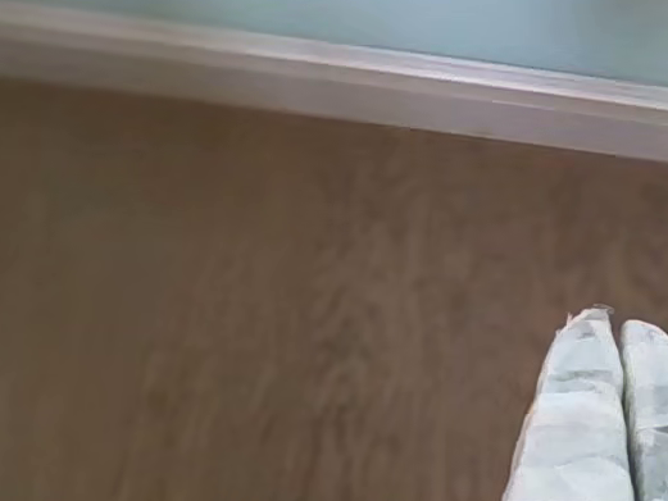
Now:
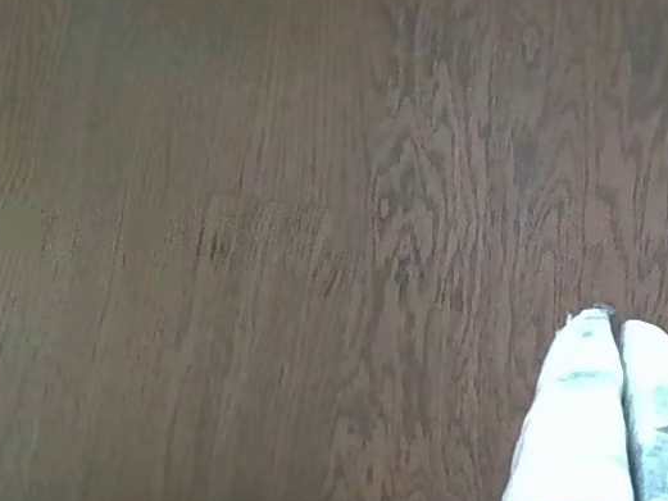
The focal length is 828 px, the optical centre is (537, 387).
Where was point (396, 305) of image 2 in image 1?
[334, 451]
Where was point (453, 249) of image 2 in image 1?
[389, 395]
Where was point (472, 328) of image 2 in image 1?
[409, 471]
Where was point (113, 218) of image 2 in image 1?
[50, 372]
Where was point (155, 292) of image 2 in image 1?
[90, 445]
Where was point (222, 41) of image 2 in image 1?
[166, 204]
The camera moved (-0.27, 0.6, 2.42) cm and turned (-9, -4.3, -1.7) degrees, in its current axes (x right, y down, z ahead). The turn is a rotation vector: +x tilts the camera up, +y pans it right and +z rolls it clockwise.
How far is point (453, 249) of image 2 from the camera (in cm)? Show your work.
In image 1: (389, 395)
Lens distortion: small
Without the rotation = (389, 395) rotated by (9, 4.3, 1.7) degrees = (453, 261)
Shift in y = 261 − 249 = 12 px
Pixels from centre = 261 − 387 = -126 px
Depth = (focal length × move down − pixels from centre × move ahead) ÷ shift = (828 × 0.6 − (-126) × 2.42) ÷ 12 = (496.8 − (-304.92)) ÷ 12 = 801.72 ÷ 12 = 66.8 cm
